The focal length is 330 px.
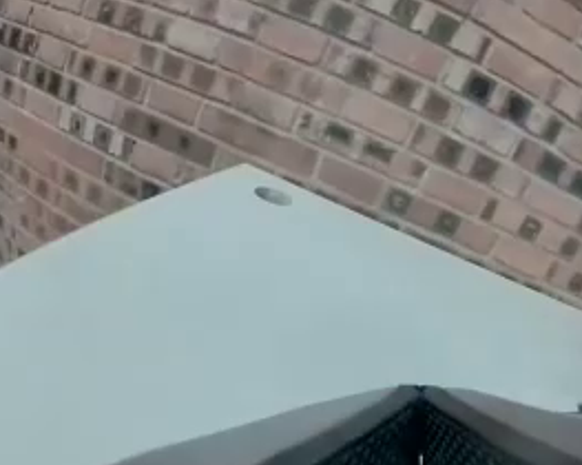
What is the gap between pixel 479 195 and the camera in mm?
511

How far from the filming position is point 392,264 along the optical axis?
451 millimetres

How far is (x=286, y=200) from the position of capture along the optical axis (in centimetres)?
52.3

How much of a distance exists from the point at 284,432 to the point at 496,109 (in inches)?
22.20

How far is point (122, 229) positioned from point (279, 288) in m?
0.157

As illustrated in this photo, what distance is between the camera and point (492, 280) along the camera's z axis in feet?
1.679

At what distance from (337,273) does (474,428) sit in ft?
1.044

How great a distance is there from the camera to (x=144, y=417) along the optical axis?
0.182m

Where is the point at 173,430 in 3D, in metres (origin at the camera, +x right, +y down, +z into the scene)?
(-0.071, 0.108, 0.180)

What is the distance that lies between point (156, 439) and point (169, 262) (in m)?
0.162

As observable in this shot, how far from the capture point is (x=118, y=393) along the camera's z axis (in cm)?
18.9

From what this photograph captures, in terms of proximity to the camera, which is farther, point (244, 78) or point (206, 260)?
point (244, 78)

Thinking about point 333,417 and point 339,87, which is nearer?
point 333,417

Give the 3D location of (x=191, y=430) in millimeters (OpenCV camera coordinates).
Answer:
(-62, 110, 183)

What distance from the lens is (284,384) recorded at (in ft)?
0.760

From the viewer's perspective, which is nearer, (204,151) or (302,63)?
(302,63)

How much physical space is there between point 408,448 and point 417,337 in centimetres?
25.3

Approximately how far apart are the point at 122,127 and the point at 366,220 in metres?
0.517

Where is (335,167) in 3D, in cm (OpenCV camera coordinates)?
(7.3, -11.3, 57.2)

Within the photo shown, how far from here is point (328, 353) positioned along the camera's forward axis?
0.270m

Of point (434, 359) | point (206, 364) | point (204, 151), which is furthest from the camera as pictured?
point (204, 151)

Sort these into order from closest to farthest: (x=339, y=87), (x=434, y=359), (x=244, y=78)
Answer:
(x=434, y=359)
(x=339, y=87)
(x=244, y=78)

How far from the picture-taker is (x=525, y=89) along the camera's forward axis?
1.401 ft
